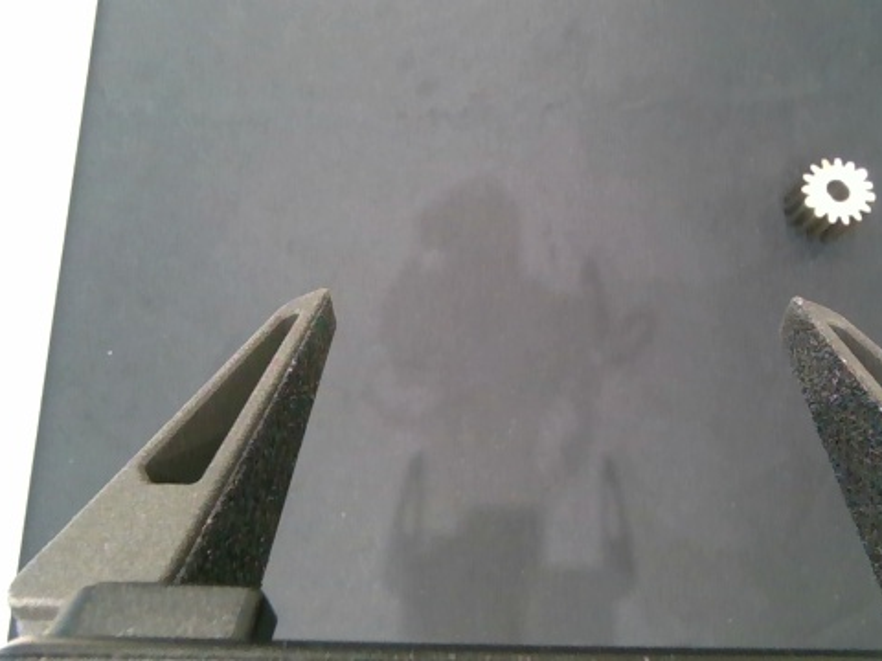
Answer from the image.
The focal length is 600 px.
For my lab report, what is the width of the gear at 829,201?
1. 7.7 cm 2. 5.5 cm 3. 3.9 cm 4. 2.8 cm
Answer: 3
